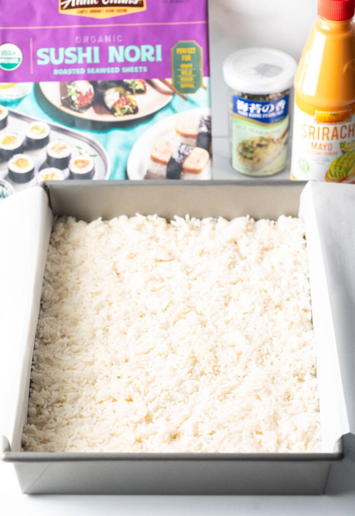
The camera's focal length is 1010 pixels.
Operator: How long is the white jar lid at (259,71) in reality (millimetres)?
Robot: 60 mm
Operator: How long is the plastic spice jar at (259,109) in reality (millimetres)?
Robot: 107 mm
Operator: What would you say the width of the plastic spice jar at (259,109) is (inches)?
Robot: 1.9 in
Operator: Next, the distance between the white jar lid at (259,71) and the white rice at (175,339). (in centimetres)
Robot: 25.1 cm
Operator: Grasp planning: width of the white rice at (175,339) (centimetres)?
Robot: 19.8 cm
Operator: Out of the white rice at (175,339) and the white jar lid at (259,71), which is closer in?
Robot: the white rice
